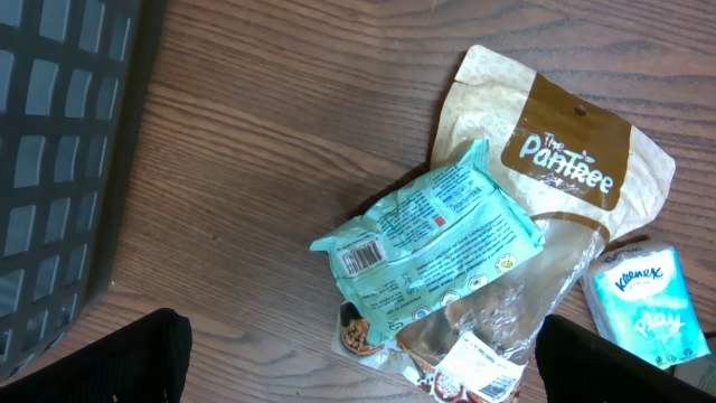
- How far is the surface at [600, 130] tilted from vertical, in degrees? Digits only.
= 52
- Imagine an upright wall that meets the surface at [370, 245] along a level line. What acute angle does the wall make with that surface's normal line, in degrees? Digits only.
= 23
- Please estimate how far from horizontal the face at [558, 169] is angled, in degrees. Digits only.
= 9
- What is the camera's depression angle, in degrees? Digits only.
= 80
